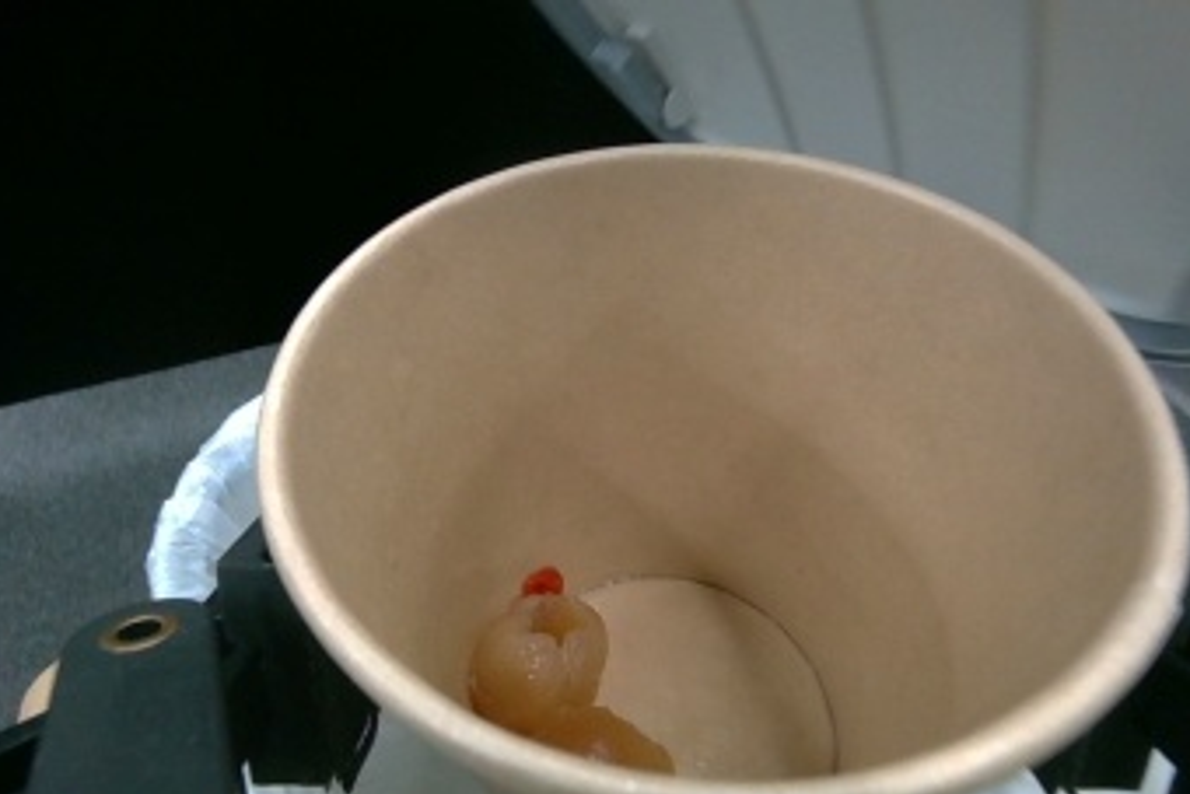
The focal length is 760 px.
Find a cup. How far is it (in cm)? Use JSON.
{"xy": [698, 376], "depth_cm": 13.9}
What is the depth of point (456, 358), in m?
0.107
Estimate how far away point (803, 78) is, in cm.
18.9
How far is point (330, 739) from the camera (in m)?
0.075
